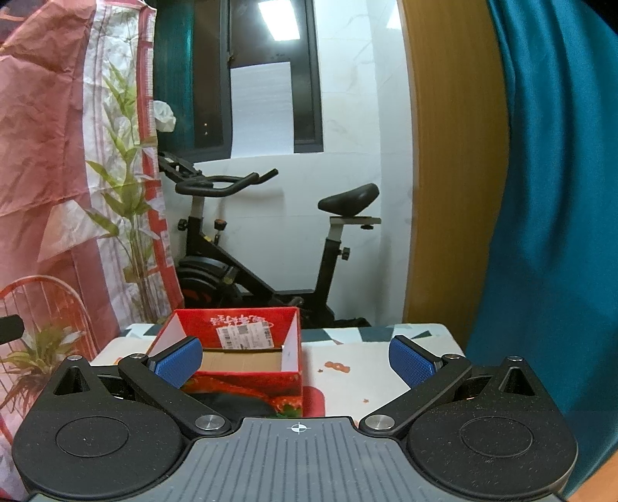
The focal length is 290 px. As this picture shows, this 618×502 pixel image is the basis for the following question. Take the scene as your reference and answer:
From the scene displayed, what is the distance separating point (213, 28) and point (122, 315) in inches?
63.00

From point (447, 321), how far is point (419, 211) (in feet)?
1.272

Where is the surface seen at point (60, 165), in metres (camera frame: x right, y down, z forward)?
(-0.580, -0.255, 0.495)

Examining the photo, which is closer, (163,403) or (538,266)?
(163,403)

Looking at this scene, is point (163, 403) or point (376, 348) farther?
point (376, 348)

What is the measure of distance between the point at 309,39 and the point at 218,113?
2.132 ft

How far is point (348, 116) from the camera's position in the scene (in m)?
1.185

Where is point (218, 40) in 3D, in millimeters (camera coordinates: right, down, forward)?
(-445, -1302, 1216)

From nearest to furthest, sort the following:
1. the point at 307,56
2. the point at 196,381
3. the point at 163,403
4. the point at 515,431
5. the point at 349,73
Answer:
the point at 515,431, the point at 163,403, the point at 196,381, the point at 349,73, the point at 307,56

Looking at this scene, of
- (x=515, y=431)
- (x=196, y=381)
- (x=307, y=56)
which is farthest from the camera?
(x=307, y=56)

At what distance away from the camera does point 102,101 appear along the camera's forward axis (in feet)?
1.967

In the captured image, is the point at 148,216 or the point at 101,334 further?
the point at 148,216

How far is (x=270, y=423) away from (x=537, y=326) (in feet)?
1.562

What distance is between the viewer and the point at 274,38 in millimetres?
1181

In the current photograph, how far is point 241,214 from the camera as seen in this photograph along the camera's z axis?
1.404 m

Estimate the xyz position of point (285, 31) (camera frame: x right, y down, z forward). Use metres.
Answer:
(-0.063, -1.280, 1.161)

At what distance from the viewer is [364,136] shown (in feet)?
3.981

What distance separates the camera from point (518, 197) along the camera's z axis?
15.25 inches

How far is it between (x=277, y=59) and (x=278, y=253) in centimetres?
105.4

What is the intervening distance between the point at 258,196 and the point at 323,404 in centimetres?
107.0

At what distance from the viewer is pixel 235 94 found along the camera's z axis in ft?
4.334

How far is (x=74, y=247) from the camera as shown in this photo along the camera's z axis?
57.7 cm

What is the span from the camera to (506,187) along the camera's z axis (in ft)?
1.450
